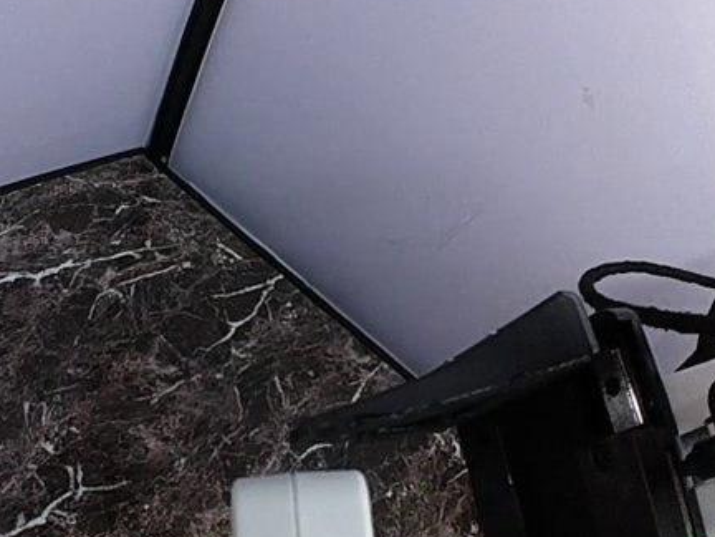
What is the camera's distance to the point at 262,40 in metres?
0.732

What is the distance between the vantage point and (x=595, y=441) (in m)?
0.142

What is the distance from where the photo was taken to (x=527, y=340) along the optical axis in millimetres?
137

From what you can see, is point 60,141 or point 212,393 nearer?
point 212,393

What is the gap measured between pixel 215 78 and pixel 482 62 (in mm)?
401

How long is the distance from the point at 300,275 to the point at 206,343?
0.264 metres

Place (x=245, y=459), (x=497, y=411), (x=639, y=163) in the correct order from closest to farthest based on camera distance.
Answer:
(x=497, y=411)
(x=245, y=459)
(x=639, y=163)

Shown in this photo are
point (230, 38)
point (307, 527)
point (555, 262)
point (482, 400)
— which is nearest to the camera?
point (307, 527)

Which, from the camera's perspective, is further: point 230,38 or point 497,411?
point 230,38

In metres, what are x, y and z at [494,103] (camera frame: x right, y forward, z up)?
(0.156, 0.613, 0.184)

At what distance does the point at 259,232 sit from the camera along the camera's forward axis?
0.848m

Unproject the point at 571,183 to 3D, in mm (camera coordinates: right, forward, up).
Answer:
(240, 600, 94)

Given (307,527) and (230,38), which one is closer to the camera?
(307,527)

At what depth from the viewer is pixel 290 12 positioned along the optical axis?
2.278 feet

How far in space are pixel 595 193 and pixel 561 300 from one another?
1.653 feet

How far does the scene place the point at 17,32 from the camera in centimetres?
51.8

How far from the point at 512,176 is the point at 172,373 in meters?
0.430

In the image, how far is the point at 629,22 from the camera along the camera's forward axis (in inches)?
20.02

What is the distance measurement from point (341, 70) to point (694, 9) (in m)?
0.427

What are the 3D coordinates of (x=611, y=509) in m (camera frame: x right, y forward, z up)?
(0.068, 0.132, -0.063)

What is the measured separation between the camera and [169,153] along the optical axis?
87.3cm

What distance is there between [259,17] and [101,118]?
0.264 meters

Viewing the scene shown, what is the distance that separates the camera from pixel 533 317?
0.458 ft
